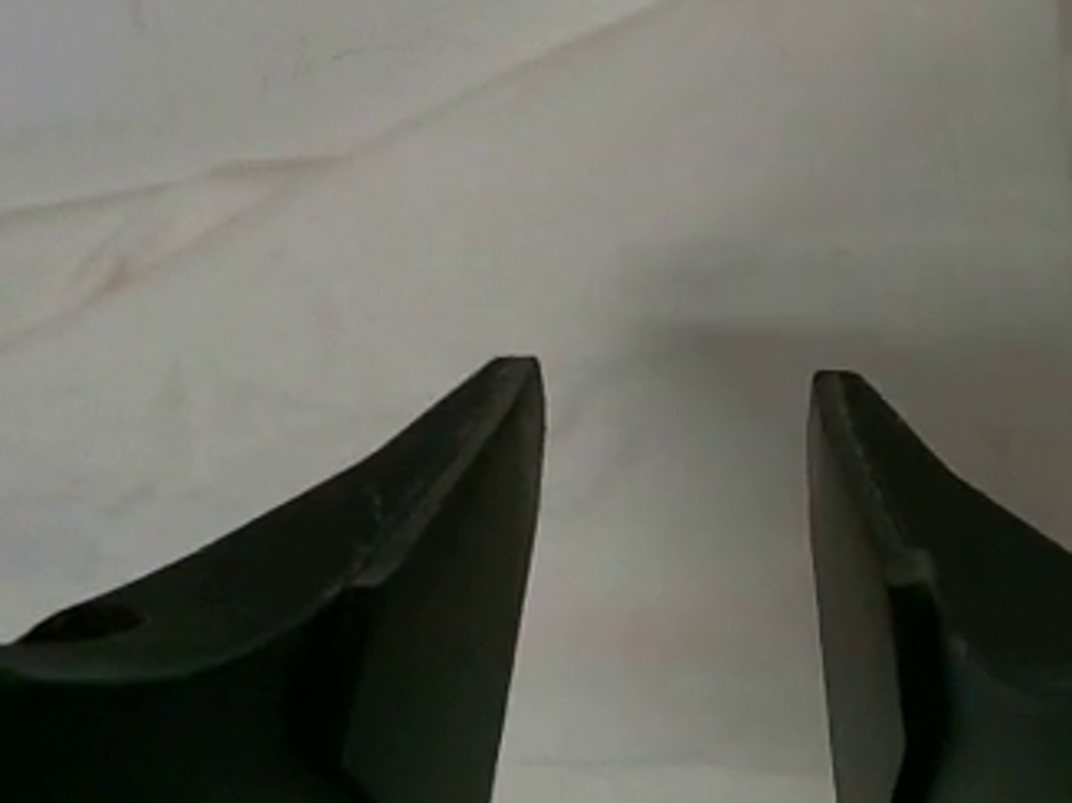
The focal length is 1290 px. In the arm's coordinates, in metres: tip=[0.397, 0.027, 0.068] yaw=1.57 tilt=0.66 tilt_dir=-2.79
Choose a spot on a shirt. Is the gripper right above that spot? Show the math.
Shirt: pixel (758, 145)
Going straight down, the gripper lands at: (777, 279)
Error right in the image ≈ -0.003 m
Error up in the image ≈ 0.020 m
Image right, in the arm's axes = (cos(yaw), sin(yaw)) = (cos(1.57), sin(1.57)) = (0.001, 1.000)
Image up, in the arm's axes = (-sin(yaw), cos(yaw)) = (-1.000, 0.001)
Move = error right × image right + error up × image up = -0.003 × (0.001, 1.000) + 0.020 × (-1.000, 0.001) = (-0.020, -0.003) m
Goal = tip + move = (0.397, 0.027) + (-0.020, -0.003) = (0.377, 0.024) m
Length of the move = √((-0.020)² + (-0.003)²) = 0.02022 m
Lined up (within 0.02 m)? 0.02022 ≥ 0.02, so no
